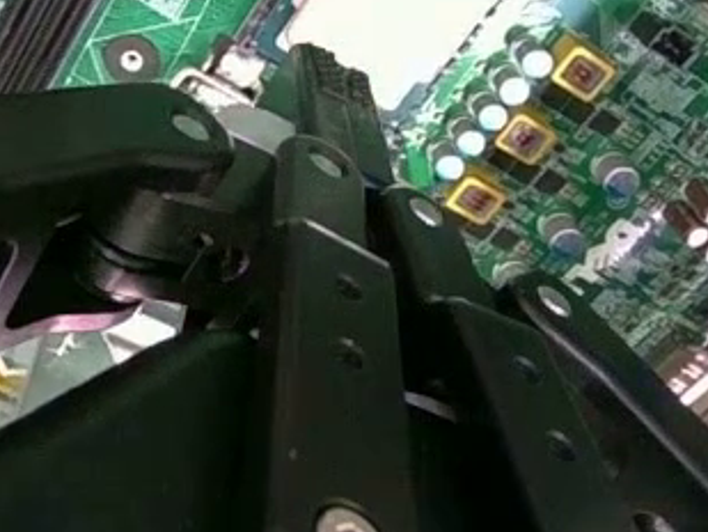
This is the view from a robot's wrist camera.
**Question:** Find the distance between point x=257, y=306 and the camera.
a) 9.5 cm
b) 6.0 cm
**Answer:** a

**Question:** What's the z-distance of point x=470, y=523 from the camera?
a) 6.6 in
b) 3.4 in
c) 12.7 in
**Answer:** b

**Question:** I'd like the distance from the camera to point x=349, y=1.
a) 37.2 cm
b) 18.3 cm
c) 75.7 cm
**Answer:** b

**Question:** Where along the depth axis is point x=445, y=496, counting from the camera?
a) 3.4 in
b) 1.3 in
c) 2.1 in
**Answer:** a

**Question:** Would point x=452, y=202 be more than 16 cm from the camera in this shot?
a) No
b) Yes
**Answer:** b

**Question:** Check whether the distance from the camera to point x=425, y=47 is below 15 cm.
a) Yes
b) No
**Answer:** b

